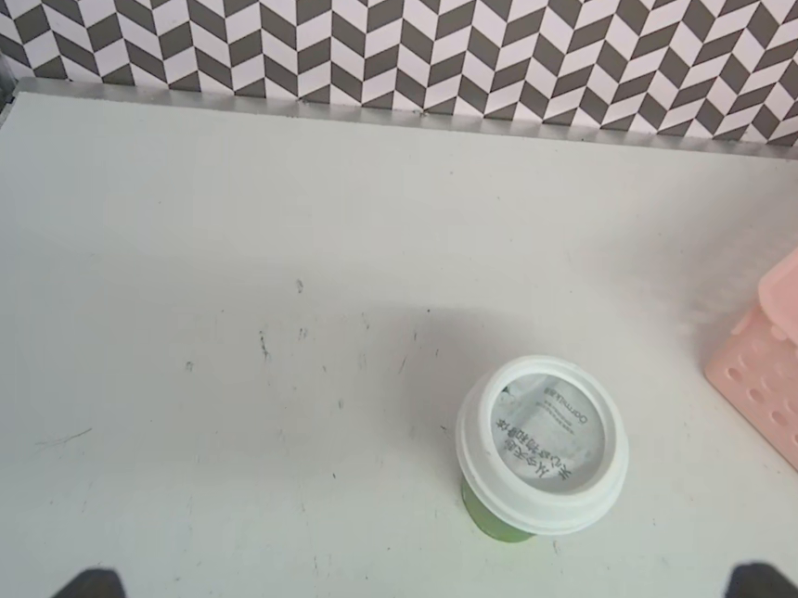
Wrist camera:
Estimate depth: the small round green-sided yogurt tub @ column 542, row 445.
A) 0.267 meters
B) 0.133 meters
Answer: A) 0.267 meters
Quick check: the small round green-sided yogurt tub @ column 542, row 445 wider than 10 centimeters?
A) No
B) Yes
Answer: A) No
